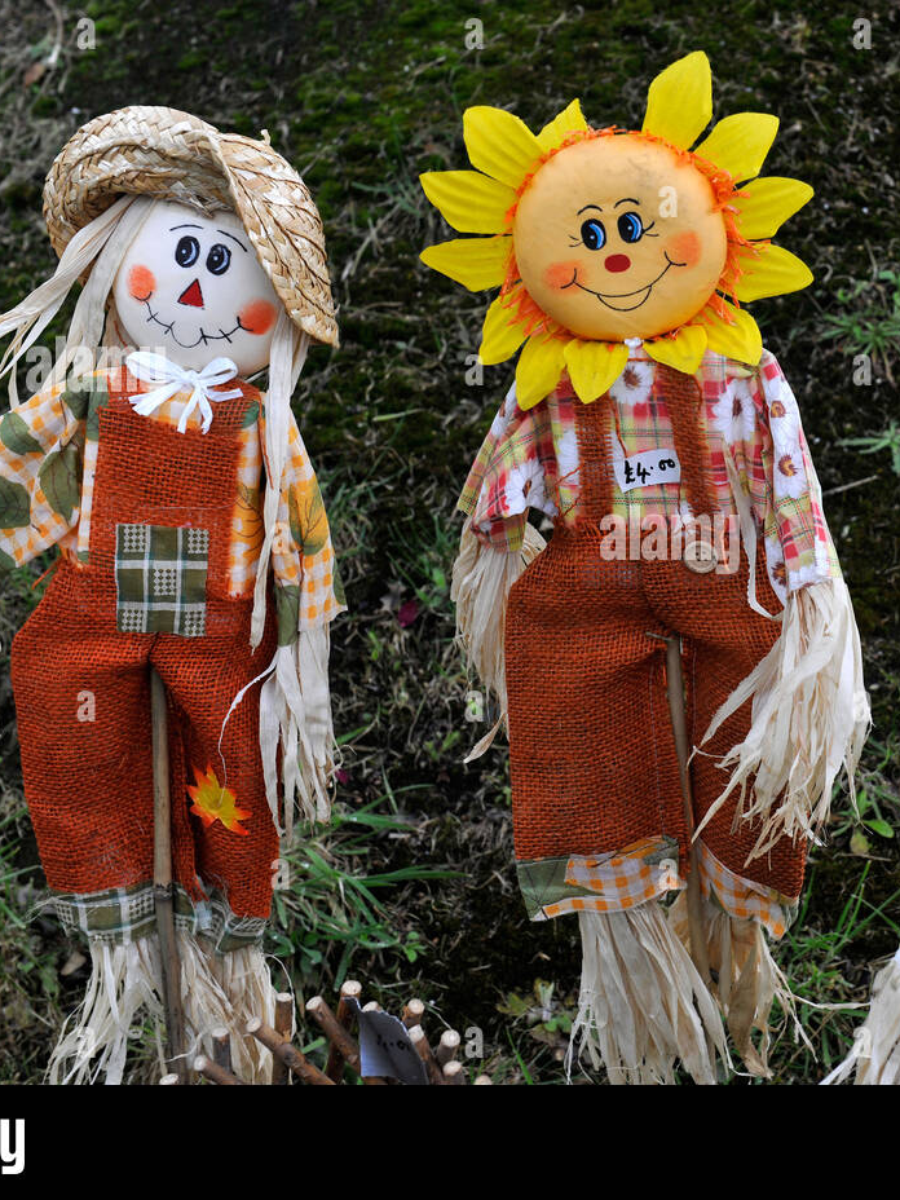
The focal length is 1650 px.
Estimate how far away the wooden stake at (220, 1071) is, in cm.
233.8
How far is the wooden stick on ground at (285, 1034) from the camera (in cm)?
254.7
